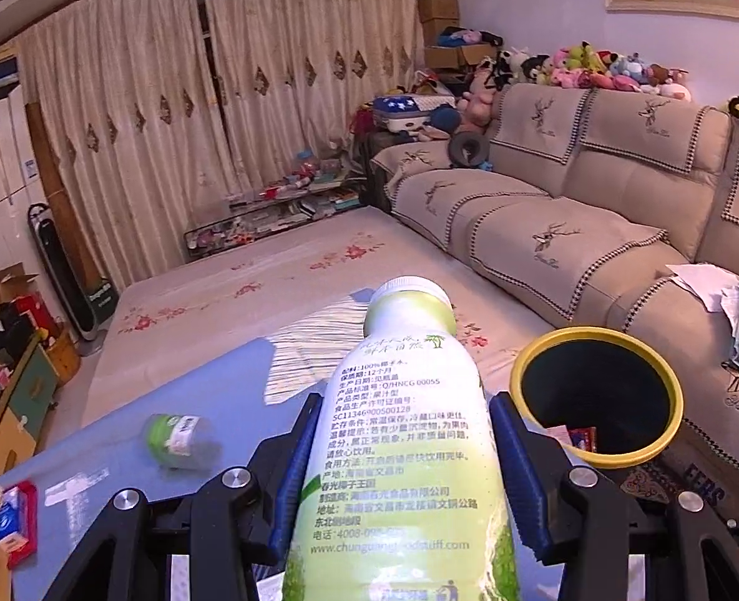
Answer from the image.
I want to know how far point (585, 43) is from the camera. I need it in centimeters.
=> 140.0 cm.
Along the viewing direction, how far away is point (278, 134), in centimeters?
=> I'd estimate 258.6 cm.
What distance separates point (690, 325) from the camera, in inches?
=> Looks like 27.6 in.
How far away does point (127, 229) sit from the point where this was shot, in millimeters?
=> 2285 mm from the camera.
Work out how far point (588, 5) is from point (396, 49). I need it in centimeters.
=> 149.8 cm
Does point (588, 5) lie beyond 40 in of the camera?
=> Yes.
